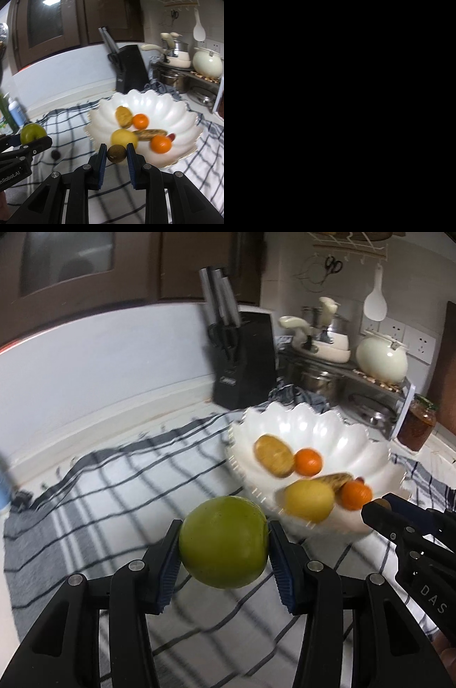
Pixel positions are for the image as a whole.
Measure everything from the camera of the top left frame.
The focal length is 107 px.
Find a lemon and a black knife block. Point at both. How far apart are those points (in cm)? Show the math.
Lemon: at (123, 138), depth ≈ 20.8 cm
Black knife block: at (130, 67), depth ≈ 41.4 cm
Gap in the image plane ≈ 26.2 cm
Depth gap = 41.4 - 20.8 = 20.6 cm
Distance = √(gap in the image plane² + depth gap²) = √(26.2² + 20.6²) = 33.3 cm
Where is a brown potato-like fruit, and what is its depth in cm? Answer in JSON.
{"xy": [123, 117], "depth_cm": 29.6}
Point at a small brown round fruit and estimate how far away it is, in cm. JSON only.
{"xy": [116, 153], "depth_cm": 11.3}
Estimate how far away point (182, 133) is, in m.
0.239
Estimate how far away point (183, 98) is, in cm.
42.8
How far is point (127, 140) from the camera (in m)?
0.205
